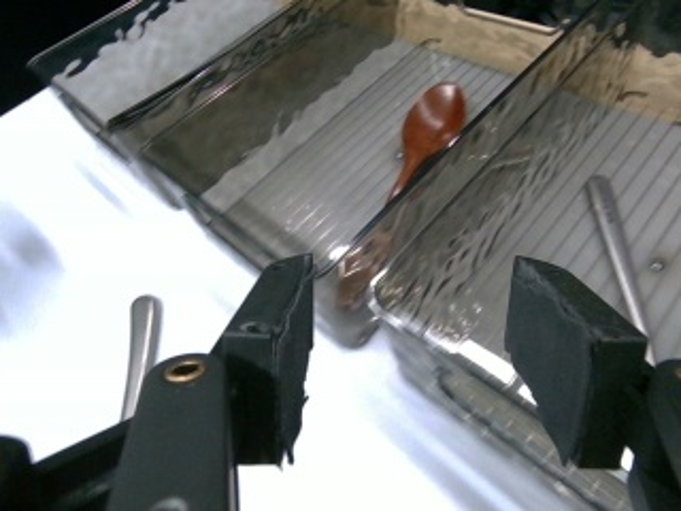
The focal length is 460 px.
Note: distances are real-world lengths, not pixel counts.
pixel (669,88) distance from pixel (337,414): 28.5 centimetres.
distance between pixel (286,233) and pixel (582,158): 19.5 centimetres.
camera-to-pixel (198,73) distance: 30.2 centimetres.
